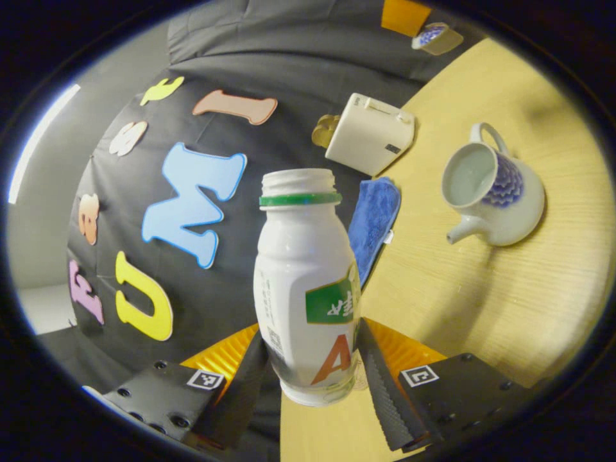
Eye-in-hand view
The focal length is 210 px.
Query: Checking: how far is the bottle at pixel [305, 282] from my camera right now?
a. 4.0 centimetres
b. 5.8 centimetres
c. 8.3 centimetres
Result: c. 8.3 centimetres
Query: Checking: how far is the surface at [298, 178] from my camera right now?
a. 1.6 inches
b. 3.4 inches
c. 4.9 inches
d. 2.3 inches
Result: b. 3.4 inches
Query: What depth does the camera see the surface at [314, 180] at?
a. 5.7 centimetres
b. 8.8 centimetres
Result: b. 8.8 centimetres
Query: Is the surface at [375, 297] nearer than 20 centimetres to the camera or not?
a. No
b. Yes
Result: a. No
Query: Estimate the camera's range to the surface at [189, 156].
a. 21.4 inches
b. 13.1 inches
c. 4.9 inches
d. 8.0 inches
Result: a. 21.4 inches
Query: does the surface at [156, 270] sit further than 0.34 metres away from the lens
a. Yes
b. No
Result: a. Yes
